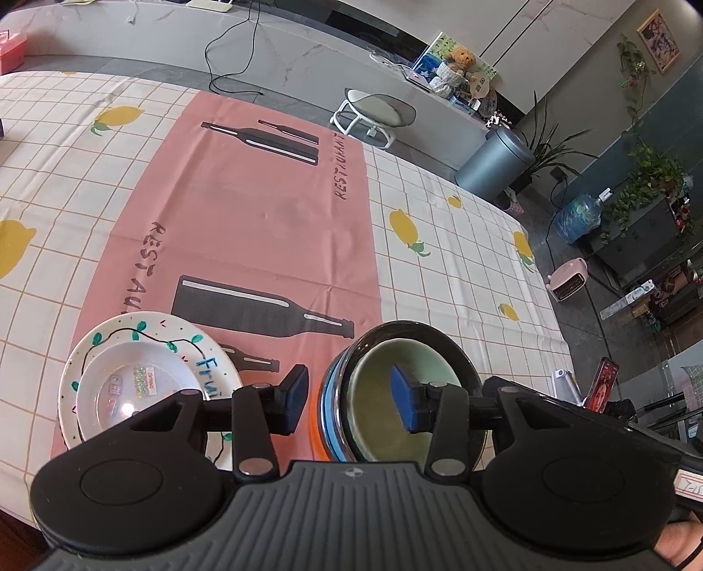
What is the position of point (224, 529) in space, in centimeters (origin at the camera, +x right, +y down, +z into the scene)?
(-2.1, 3.9, 4.1)

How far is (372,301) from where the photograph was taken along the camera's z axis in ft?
1.15

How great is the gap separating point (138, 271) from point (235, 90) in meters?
1.23

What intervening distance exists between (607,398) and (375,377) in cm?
44.0

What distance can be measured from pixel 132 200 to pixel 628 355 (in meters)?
3.01

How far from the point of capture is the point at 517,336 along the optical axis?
457 millimetres

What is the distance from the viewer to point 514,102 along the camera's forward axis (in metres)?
1.47

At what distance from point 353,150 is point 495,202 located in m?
1.40

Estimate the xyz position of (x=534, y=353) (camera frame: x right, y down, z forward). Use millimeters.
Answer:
(288, 96, 459)

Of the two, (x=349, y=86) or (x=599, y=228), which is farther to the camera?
(x=599, y=228)

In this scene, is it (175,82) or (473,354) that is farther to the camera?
(175,82)

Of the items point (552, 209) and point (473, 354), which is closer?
point (473, 354)

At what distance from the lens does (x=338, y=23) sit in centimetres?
112.2

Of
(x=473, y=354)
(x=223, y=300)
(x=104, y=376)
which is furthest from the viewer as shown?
(x=473, y=354)

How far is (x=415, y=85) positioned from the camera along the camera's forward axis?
1250mm

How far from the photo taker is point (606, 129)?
1.50m

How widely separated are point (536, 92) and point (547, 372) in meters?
1.73

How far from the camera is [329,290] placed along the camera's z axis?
331 millimetres

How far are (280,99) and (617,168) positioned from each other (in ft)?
7.76

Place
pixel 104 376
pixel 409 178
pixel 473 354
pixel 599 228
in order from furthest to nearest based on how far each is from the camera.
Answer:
1. pixel 599 228
2. pixel 409 178
3. pixel 473 354
4. pixel 104 376

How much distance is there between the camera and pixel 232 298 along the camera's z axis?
27.5 centimetres

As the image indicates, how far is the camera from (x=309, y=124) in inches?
18.62

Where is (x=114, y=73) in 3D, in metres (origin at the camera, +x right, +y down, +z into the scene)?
(-0.986, -0.911, 0.846)
